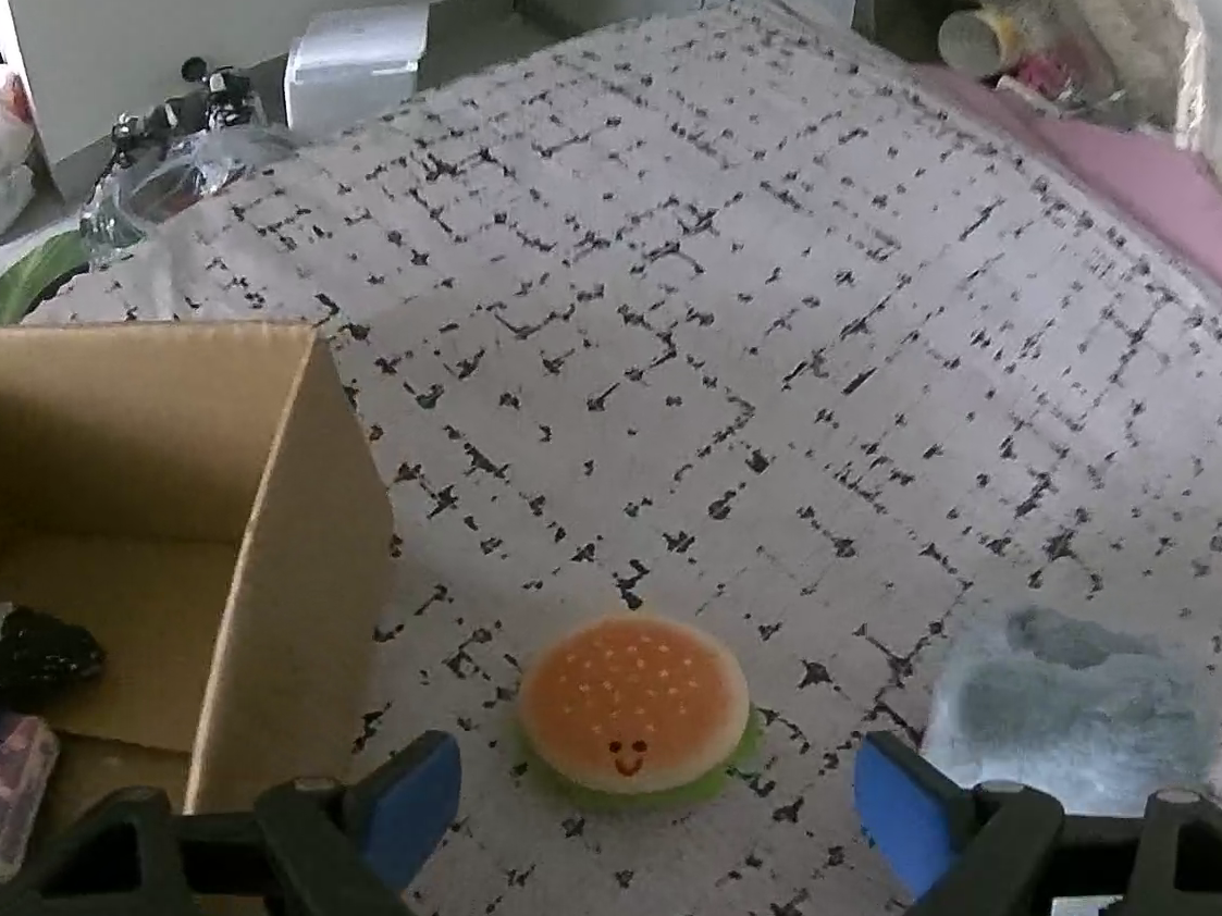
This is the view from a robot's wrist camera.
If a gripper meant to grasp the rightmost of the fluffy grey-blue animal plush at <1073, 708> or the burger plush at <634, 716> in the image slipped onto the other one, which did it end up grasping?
the burger plush
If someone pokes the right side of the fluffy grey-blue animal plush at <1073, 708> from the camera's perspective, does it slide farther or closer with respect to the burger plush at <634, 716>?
closer
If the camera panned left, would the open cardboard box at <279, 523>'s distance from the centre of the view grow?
no
